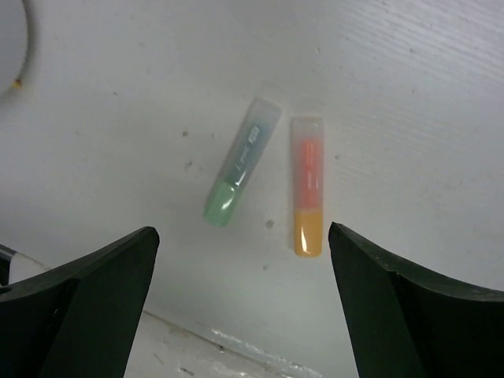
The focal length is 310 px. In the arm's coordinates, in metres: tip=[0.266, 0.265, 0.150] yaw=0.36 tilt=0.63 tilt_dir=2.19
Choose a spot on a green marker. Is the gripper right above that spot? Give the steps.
Green marker: at (239, 163)
Going straight down, the gripper lands at: (274, 175)
Gap right in the image ≈ -0.027 m
Gap up in the image ≈ 0.012 m
Image right, in the arm's axes = (cos(yaw), sin(yaw)) = (cos(0.36), sin(0.36)) = (0.936, 0.352)
Image up, in the arm's axes = (-sin(yaw), cos(yaw)) = (-0.352, 0.936)
Move = gap right × image right + gap up × image up = -0.027 × (0.936, 0.352) + 0.012 × (-0.352, 0.936) = (-0.029, 0.002) m
Target = tip + move = (0.266, 0.265) + (-0.029, 0.002) = (0.237, 0.267) m
Length of the move = √((-0.029)² + 0.002²) = 0.029 m
Lined up (within 0.02 m)? 0.029 ≥ 0.02, so no
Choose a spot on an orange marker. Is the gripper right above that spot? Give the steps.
Orange marker: at (307, 185)
Going straight down, the gripper lands at: (274, 175)
Gap right in the image ≈ 0.028 m
Gap up in the image ≈ -0.007 m
Image right, in the arm's axes = (cos(yaw), sin(yaw)) = (cos(0.36), sin(0.36)) = (0.936, 0.352)
Image up, in the arm's axes = (-sin(yaw), cos(yaw)) = (-0.352, 0.936)
Move = gap right × image right + gap up × image up = 0.028 × (0.936, 0.352) + (-0.007) × (-0.352, 0.936) = (0.029, 0.003) m
Target = tip + move = (0.266, 0.265) + (0.029, 0.003) = (0.295, 0.268) m
Length of the move = √(0.029² + 0.003²) = 0.029 m
Lined up (within 0.02 m)? 0.029 ≥ 0.02, so no
